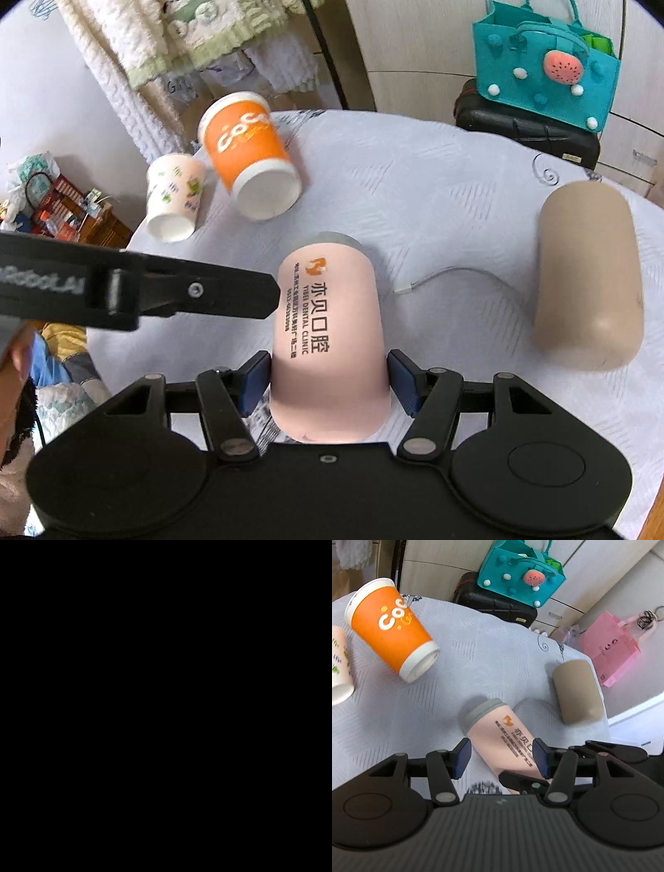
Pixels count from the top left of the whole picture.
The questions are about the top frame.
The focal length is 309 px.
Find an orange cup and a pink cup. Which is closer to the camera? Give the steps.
Orange cup: at (253, 158), depth ~ 24.3 cm
Pink cup: at (328, 333), depth ~ 12.8 cm
Depths: 12.8 < 24.3
Closer: pink cup
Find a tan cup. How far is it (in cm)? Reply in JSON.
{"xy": [589, 274], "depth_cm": 12.2}
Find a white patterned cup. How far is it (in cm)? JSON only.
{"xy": [175, 200], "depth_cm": 27.8}
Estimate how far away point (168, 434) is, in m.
0.056
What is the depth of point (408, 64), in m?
0.667
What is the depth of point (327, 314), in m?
0.132
